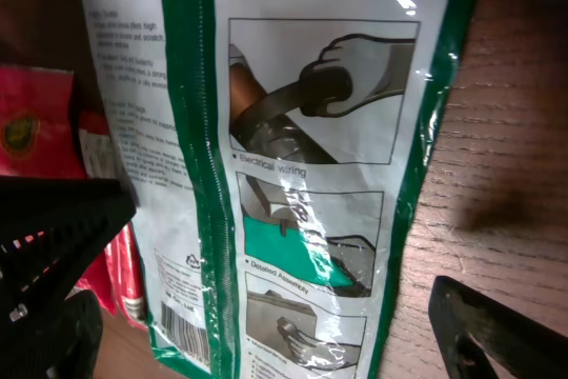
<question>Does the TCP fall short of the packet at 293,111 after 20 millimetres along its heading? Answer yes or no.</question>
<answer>yes</answer>
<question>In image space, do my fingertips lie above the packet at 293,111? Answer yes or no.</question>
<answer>no</answer>
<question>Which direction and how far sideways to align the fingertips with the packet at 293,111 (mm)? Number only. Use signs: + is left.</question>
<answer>-12</answer>
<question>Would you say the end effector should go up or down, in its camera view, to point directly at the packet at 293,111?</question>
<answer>up</answer>
